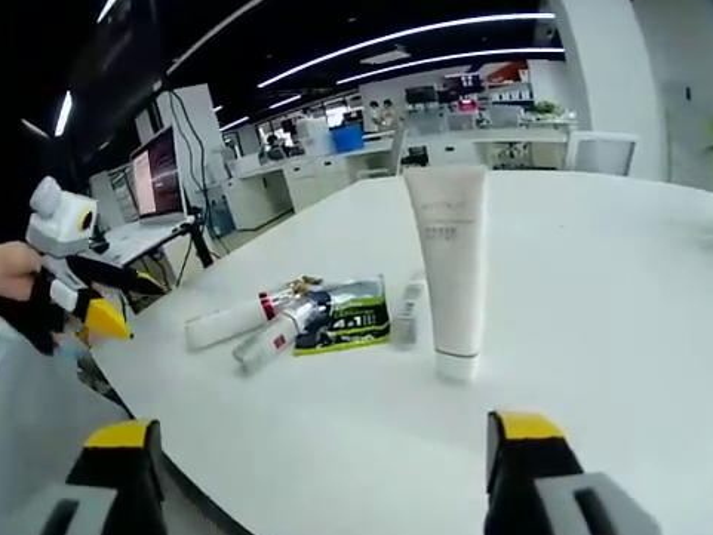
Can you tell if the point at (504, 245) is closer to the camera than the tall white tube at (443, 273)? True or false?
False
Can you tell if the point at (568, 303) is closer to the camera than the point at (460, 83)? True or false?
True
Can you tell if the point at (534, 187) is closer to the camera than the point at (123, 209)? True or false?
True
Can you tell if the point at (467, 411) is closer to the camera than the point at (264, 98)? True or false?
True
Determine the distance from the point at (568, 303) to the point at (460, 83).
About 503.6 cm
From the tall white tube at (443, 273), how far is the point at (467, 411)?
About 11.9 cm
